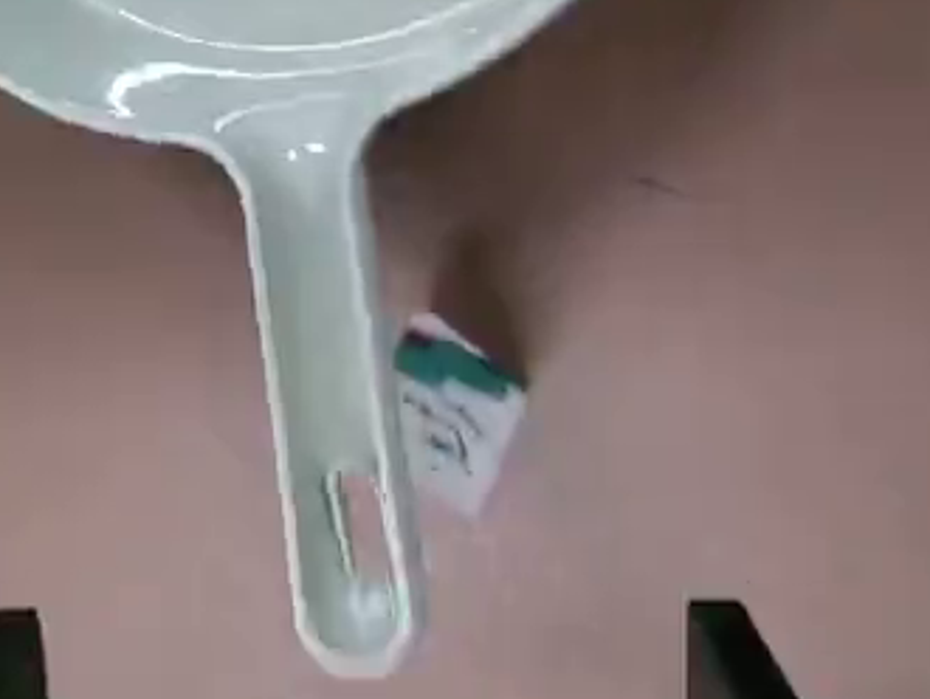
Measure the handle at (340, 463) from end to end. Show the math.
Real size ≈ 13.7 cm
Endpoints: (286, 114), (374, 674)
Size in pixels = sqrt((374 - 286)^2 + (674 - 114)^2) = 567 px
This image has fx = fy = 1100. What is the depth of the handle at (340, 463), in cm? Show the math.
Distance = focal length * real size / size in pixels = 1100 * 13.7 / 567 = 26.6 cm
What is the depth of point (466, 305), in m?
0.329
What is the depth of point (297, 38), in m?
0.311
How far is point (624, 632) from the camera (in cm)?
34.6
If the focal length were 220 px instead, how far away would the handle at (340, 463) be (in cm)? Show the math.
Distance = focal length * real size / size in pixels = 220 * 13.7 / 567 = 5.3 cm
